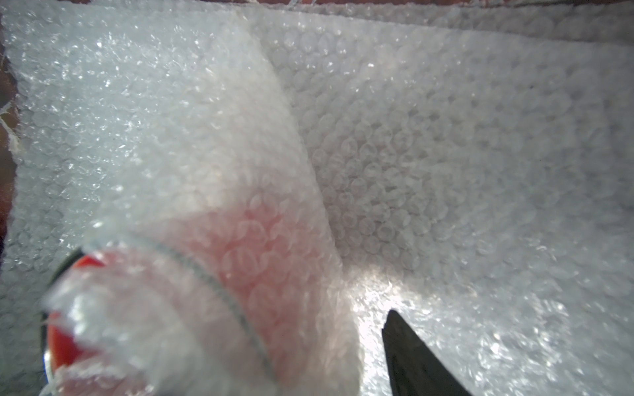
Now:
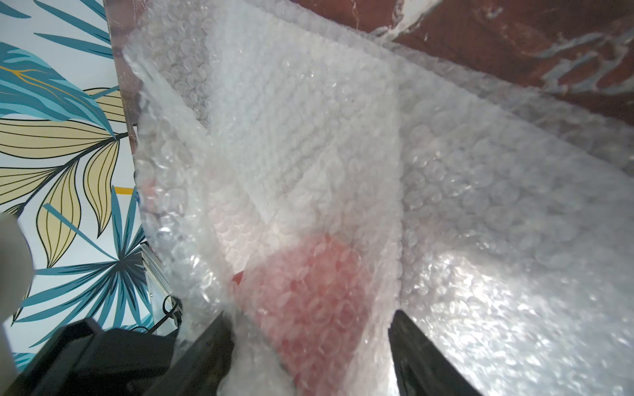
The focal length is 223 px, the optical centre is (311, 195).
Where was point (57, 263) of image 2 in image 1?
out of view
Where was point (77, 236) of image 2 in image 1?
out of view
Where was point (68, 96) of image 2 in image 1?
out of view
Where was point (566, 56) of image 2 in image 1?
out of view
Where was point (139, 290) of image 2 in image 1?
out of view
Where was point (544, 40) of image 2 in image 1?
out of view
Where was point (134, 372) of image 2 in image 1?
moved
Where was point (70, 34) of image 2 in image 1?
out of view
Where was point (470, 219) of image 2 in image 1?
[428, 123]
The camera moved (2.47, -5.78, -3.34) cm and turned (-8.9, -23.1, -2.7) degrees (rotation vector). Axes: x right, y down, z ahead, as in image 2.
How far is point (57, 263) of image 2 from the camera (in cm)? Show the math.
Match in image 1: out of view, so can't triangulate
Depth ≈ 48.6 cm
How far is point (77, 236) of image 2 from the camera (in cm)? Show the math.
Match in image 1: out of view, so can't triangulate
Depth ≈ 49.9 cm
